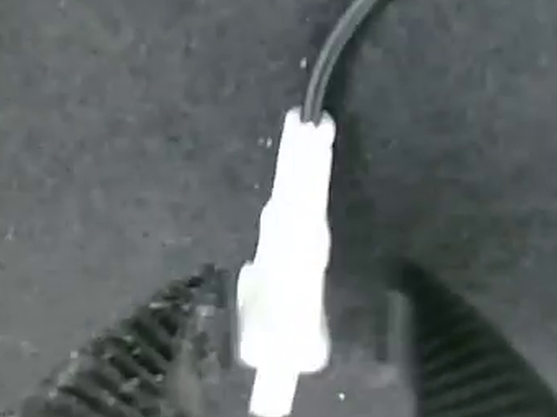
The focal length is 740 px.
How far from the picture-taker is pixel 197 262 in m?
0.141

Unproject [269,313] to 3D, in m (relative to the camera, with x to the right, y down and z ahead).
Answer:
(-0.001, 0.017, 0.118)

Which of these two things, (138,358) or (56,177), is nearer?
(138,358)

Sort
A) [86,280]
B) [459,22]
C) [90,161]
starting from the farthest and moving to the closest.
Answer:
[86,280] → [90,161] → [459,22]

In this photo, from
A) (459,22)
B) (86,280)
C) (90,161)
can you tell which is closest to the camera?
(459,22)

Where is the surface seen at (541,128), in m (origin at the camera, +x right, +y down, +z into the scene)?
(0.040, -0.012, 0.112)

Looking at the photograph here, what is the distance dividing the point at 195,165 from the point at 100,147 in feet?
0.054

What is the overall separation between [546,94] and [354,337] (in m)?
0.063

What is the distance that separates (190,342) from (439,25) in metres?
0.059

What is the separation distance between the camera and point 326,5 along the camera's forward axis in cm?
10.4

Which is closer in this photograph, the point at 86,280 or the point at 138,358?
the point at 138,358

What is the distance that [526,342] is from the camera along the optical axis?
142 mm

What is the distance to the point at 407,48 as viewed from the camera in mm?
106

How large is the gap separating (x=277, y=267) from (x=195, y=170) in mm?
24

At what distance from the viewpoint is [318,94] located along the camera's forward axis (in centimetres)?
11.0

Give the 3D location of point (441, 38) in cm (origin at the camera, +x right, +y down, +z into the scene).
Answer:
(2.3, -2.4, 10.5)

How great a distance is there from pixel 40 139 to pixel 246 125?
0.120 feet

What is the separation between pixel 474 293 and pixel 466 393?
40 mm

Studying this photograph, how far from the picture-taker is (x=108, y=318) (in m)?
0.155

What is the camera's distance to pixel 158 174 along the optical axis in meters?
0.129

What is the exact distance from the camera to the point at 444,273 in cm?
13.4

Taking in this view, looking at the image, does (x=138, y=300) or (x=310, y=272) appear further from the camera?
(x=138, y=300)

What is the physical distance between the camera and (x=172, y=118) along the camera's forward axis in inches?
4.74
